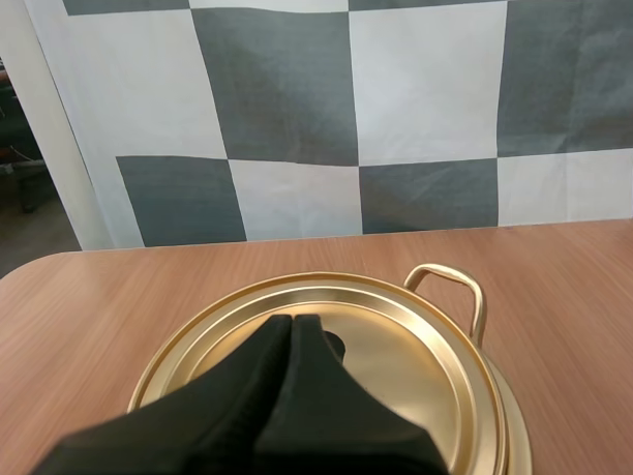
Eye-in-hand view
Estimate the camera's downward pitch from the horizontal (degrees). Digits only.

30

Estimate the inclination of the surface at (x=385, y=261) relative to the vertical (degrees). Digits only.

90

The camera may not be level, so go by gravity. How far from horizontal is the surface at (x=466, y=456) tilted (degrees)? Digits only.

21

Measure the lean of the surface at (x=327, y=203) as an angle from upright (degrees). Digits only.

3

